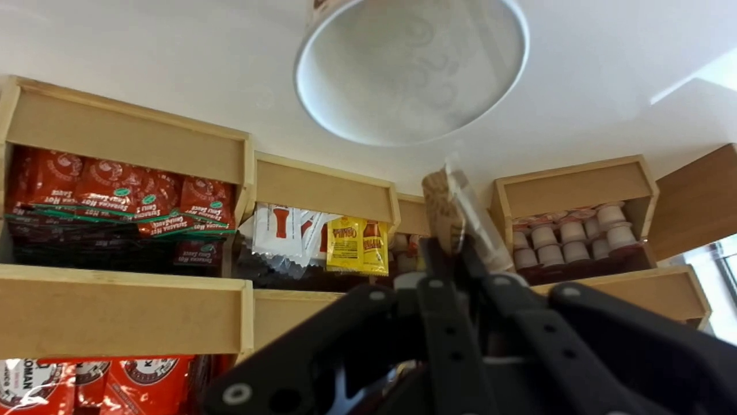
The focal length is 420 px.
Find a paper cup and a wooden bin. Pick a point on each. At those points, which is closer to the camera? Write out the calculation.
Paper cup: at (411, 69), depth ≈ 21.4 cm
Wooden bin: at (126, 135), depth ≈ 31.6 cm
Depths: 21.4 < 31.6
Closer: paper cup
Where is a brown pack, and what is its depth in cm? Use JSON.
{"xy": [443, 214], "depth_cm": 16.1}
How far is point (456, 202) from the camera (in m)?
0.156
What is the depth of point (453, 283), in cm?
12.9
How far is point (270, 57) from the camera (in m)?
0.294
